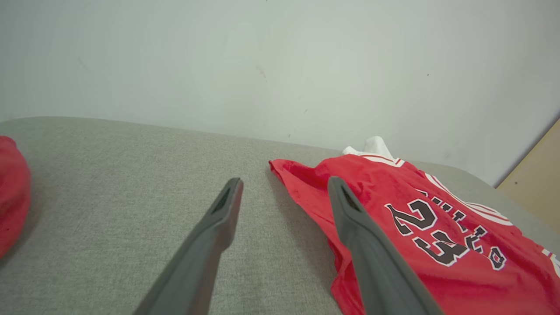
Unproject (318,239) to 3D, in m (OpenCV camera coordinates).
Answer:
(0.038, 0.081, 0.200)

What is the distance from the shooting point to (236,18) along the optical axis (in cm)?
47.1

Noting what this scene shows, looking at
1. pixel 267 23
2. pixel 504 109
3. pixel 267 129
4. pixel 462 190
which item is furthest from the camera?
pixel 504 109

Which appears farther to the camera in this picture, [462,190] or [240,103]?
[240,103]

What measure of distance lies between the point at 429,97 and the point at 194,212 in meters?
0.813

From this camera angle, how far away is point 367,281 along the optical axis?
6.2 cm

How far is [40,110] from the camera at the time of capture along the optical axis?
0.478 metres

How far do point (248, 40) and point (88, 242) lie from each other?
19.06 inches

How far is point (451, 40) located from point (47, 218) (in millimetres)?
912

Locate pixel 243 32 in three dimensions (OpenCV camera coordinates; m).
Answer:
(-0.078, -0.277, 0.488)

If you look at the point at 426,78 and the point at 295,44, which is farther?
the point at 426,78

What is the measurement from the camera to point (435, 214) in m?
0.261

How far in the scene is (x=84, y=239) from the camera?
0.155 m

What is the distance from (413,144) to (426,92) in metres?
0.206

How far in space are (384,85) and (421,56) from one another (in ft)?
0.438

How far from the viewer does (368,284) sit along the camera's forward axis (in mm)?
62

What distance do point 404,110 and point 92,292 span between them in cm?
82.7

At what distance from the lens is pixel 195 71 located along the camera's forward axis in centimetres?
51.1

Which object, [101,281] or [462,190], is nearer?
[101,281]

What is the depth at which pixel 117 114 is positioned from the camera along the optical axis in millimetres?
523

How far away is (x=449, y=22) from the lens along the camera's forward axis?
0.575 metres

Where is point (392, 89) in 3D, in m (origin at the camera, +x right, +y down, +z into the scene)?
(0.356, -0.197, 0.657)

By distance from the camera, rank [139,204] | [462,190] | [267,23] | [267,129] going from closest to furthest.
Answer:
[139,204], [462,190], [267,23], [267,129]
